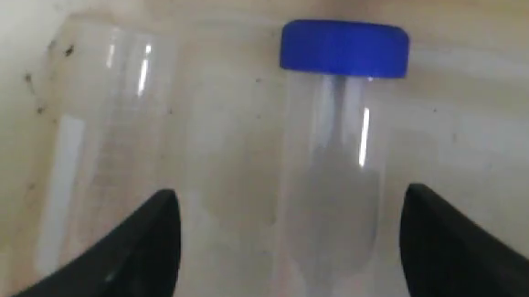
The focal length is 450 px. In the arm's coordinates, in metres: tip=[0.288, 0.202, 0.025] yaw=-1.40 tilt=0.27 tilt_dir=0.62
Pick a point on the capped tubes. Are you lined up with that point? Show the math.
Capped tubes: at (333, 175)
Going straight down, the gripper lands at: (296, 191)
Error right in the image ≈ 0.012 m
Error up in the image ≈ 0.006 m
Image right, in the arm's axes = (cos(yaw), sin(yaw)) = (cos(-1.40), sin(-1.40)) = (0.170, -0.985)
Image up, in the arm's axes = (-sin(yaw), cos(yaw)) = (0.985, 0.170)
Move = error right × image right + error up × image up = 0.012 × (0.170, -0.985) + 0.006 × (0.985, 0.170) = (0.008, -0.011) m
Goal = tip + move = (0.288, 0.202) + (0.008, -0.011) = (0.296, 0.191) m
Distance to move = √(0.008² + (-0.011)²) = 0.014 m
Lined up (within 0.02 m)? 0.014 < 0.02, so yes
